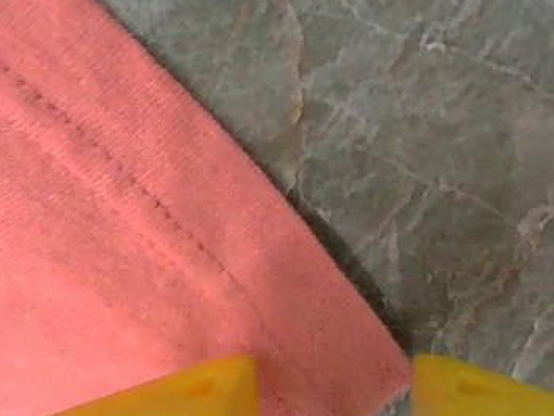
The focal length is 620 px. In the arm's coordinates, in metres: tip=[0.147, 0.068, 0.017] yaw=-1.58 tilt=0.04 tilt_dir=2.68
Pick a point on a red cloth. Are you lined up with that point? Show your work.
Red cloth: pixel (51, 235)
Spot straight below the gripper: (338, 366)
Offset right in the picture ≈ -0.040 m
Offset up in the picture ≈ 0.025 m
Picture right, in the arm's axes = (cos(yaw), sin(yaw)) = (cos(-1.58), sin(-1.58)) = (-0.009, -1.000)
Picture up, in the arm's axes = (-sin(yaw), cos(yaw)) = (1.000, -0.009)
Move = offset right * picture right + offset up * picture up = -0.040 * (-0.009, -1.000) + 0.025 * (1.000, -0.009) = (0.025, 0.040) m
New position = tip + move = (0.147, 0.068) + (0.025, 0.040) = (0.172, 0.108) m
Length of the move = sqrt(0.025^2 + 0.040^2) = 0.047 m
Lined up (within 0.02 m)? 0.047 >= 0.02, so no
